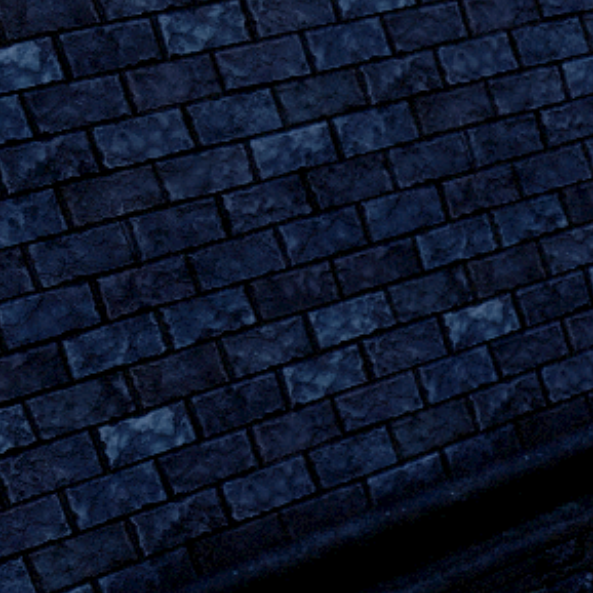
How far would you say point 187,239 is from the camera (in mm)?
2858

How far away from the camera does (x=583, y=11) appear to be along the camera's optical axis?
324 cm

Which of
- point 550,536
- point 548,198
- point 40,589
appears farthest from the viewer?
point 548,198

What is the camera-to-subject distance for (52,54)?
296cm

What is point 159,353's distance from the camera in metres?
2.75

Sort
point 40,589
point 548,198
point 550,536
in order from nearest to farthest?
point 40,589, point 550,536, point 548,198

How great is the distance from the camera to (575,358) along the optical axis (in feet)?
9.55

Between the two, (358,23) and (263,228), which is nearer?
(263,228)

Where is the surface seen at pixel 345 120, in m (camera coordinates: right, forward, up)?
(0.23, 3.02, 0.73)

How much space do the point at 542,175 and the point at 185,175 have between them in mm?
1583

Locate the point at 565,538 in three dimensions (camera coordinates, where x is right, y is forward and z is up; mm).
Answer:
(1265, 2809, -1131)

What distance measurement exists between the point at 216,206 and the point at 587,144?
1.74 m

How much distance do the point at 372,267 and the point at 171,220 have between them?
84cm

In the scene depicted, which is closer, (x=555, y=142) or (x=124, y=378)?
(x=124, y=378)

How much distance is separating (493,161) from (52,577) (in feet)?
8.40

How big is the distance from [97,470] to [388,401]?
1214 mm

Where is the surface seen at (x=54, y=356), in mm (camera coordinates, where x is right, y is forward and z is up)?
(-924, 2718, -256)

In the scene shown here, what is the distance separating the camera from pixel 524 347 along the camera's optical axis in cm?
290

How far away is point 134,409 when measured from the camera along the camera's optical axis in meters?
2.70

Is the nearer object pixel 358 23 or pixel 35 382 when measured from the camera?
pixel 35 382

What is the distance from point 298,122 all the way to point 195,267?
763mm

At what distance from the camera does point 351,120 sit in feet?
9.93

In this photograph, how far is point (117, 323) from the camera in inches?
109
